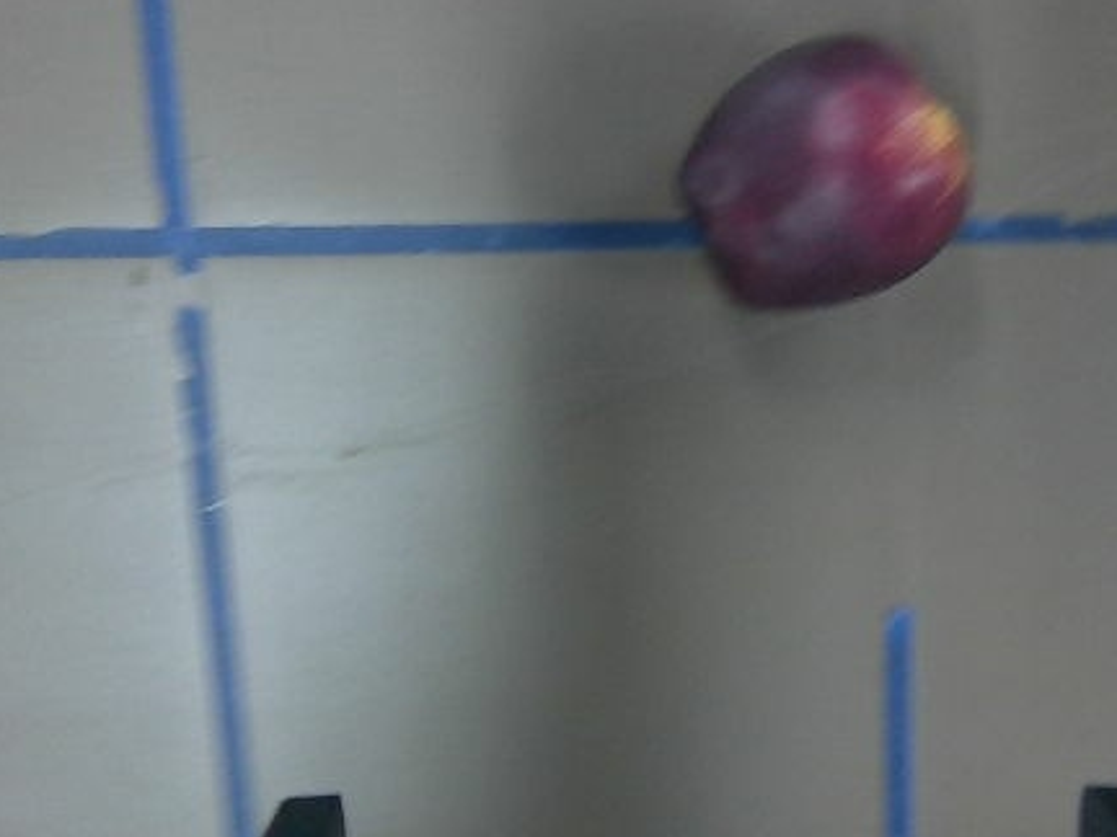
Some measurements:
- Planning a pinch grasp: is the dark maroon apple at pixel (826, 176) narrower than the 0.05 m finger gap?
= No.
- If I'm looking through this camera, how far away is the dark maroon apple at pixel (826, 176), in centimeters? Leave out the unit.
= 37.2
